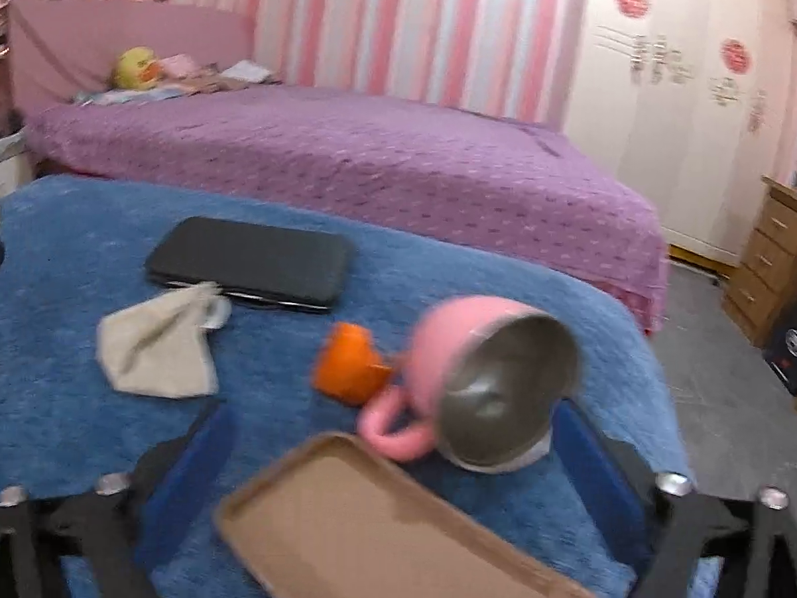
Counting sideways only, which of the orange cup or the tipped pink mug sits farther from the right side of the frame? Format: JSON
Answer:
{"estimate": "the orange cup"}
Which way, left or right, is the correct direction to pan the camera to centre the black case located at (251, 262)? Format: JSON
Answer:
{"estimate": "left"}
